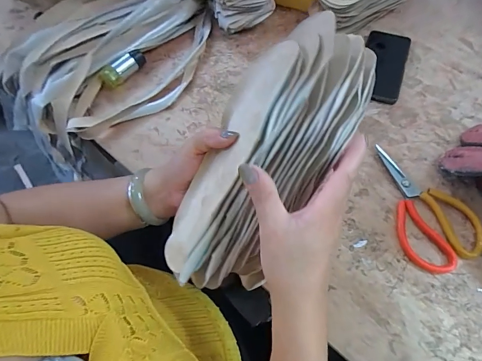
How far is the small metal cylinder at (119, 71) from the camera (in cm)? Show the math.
Opposite edges: (102, 84), (143, 53)
Real size ≈ 8.8 cm
Size in the image = √((143 − 102)² + (84 − 53)²) = 51 px
Focal length ≈ 330 px
Depth = focal length × real size ÷ size in the image = 330 × 8.8 ÷ 51 = 56.9 cm
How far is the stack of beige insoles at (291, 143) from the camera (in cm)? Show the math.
Opposite edges: (335, 20), (177, 279)
Real size ≈ 29.2 cm
Size in the image = √((335 − 177)² + (279 − 20)²) = 303 px
Depth = focal length × real size ÷ size in the image = 330 × 29.2 ÷ 303 = 31.8 cm
